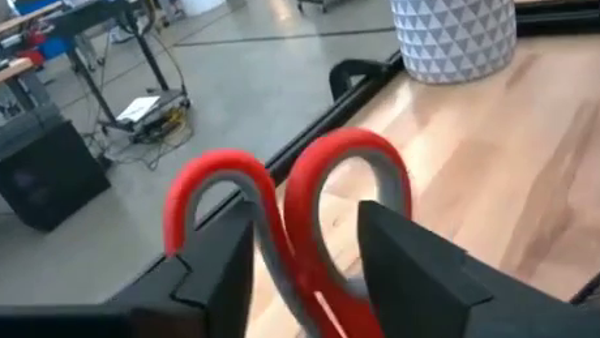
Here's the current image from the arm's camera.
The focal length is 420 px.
**Question:** Taking the white patterned pot at <450, 4> as reference, does the red-handled scissors at <299, 222> lie to the right or left of it in the picture?
**Answer:** left

**Question:** Does a forward translation of 20 cm leave the gripper's fingertips short of the point level with the white patterned pot at <450, 4>? (yes/no)
**Answer:** yes

**Question:** Tell me whether the white patterned pot at <450, 4> needs to go down or up in the image to reach the red-handled scissors at <299, 222>.
**Answer:** down

